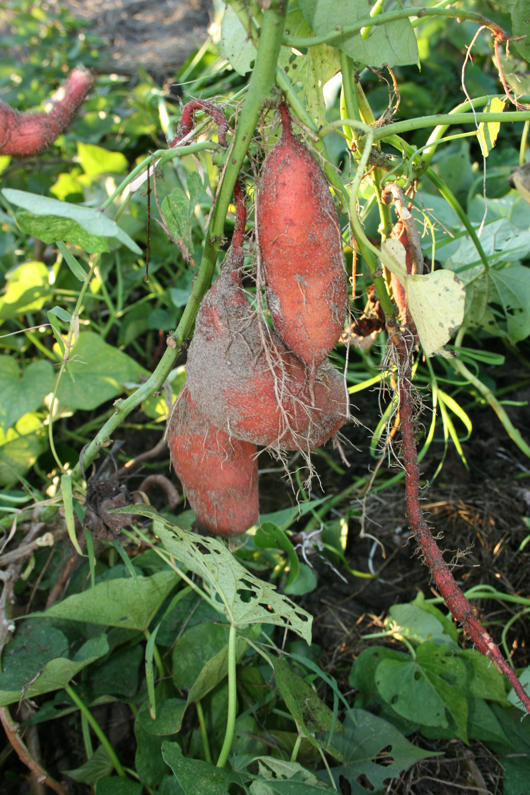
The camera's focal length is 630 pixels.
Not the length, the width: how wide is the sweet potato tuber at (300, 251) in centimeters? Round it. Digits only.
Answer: 4
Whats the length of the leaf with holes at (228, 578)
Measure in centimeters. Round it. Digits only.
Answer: 13
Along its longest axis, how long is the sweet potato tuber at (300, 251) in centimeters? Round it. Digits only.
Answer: 14
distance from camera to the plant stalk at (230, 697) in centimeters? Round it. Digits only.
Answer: 37
